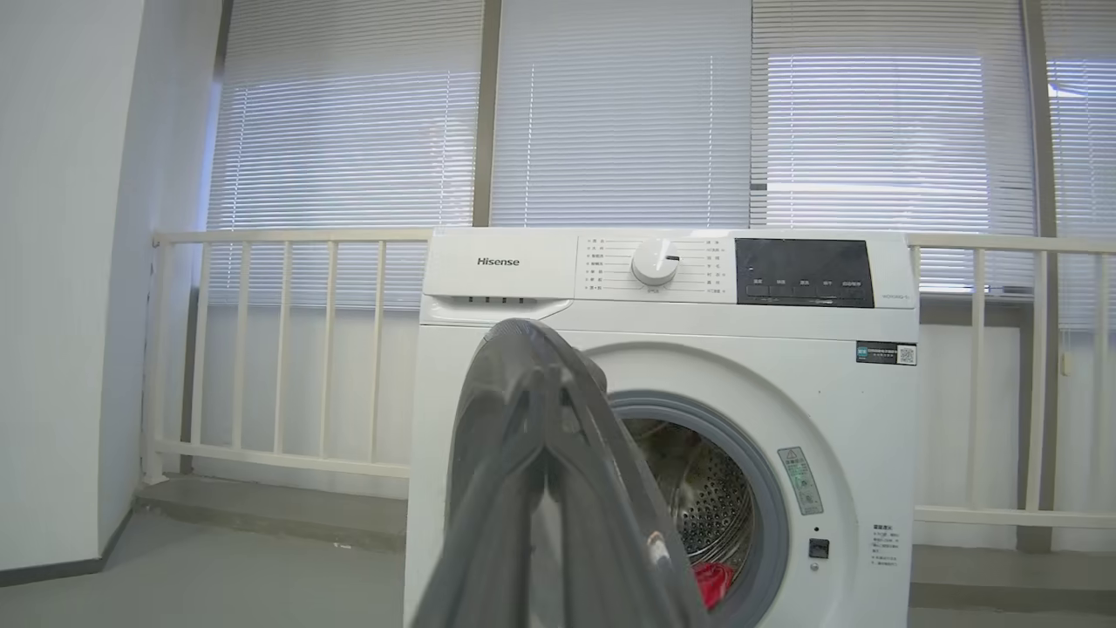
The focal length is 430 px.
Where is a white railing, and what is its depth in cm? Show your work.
Position in the image: (343, 465)
Edge pixels: (287, 231), (287, 467)
Apparent span = 467 - 231 = 236 px
Physical span ≈ 69.8 cm
Distance from the camera = focal length × physical span / apparent span = 430 × 69.8 / 236 = 127.2 cm
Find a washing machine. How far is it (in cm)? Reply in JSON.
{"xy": [745, 328], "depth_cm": 47.7}
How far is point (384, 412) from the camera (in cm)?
123.9
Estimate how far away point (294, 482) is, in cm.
133.7
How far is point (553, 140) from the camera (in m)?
1.334
